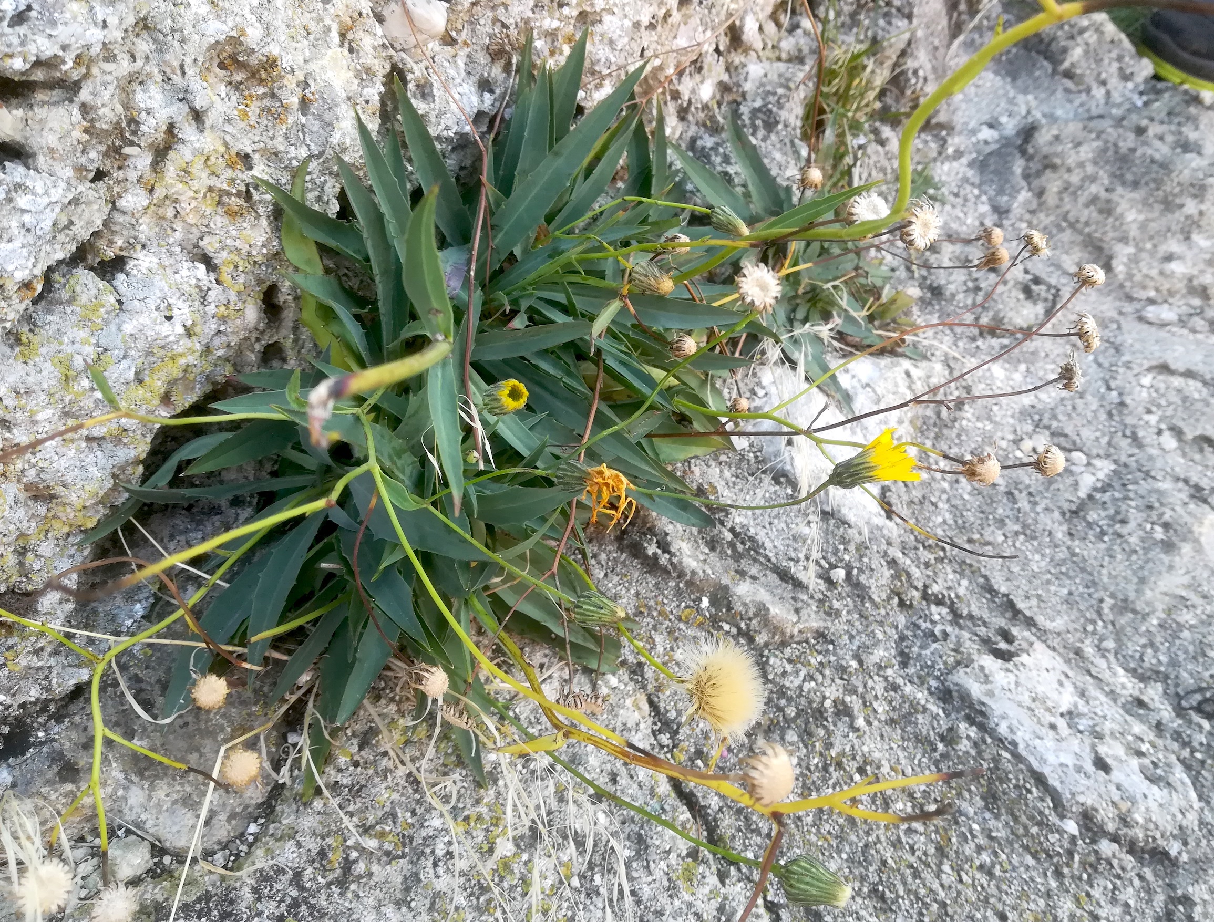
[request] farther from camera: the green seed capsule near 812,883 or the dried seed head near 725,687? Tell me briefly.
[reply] The dried seed head, it's more distant.
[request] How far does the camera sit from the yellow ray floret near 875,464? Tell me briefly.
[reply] Roughly 0.228 m.
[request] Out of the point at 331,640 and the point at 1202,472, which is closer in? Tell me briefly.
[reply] Going with the point at 331,640.
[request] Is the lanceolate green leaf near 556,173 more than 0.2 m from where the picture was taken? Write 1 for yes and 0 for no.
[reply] 1
